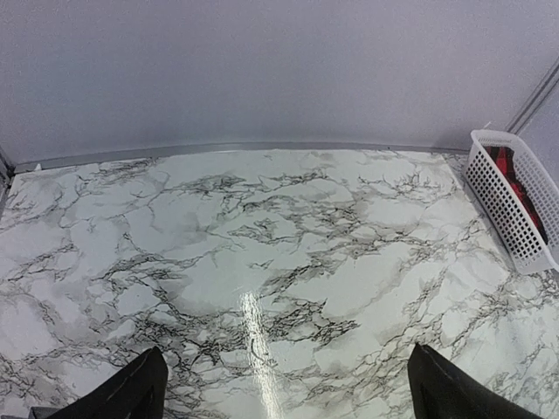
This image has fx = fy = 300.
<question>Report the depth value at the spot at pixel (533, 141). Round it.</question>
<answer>0.58 m.</answer>
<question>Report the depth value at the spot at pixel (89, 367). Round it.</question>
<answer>0.27 m.</answer>
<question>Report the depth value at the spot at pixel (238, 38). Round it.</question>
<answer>0.35 m.</answer>
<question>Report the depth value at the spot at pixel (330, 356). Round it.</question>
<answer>0.34 m.</answer>
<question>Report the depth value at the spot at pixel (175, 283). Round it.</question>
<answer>0.36 m.</answer>
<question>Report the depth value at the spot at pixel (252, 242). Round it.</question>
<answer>0.41 m.</answer>
